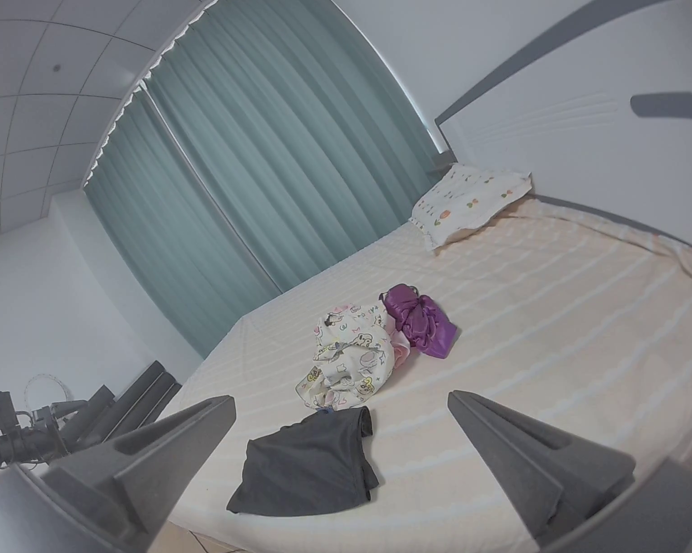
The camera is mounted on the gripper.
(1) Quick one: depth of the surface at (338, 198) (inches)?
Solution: 68.3 inches
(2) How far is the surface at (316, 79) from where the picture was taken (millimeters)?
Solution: 1386 millimeters
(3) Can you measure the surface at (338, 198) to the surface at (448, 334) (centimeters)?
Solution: 149.2 centimeters
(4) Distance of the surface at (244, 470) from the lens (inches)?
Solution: 15.3 inches
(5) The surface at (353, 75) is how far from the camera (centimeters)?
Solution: 136.0 centimeters
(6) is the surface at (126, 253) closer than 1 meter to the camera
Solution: No
